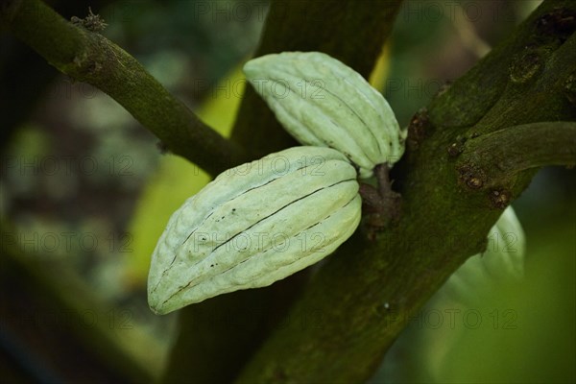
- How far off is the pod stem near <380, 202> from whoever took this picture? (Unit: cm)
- 79.5 centimeters
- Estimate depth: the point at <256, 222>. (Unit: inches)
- 28.9 inches
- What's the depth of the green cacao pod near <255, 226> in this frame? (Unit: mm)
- 734 millimeters
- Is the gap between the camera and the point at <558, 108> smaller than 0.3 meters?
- no
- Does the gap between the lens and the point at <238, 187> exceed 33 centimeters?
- yes
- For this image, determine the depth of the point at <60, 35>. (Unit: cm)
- 68.0 centimeters
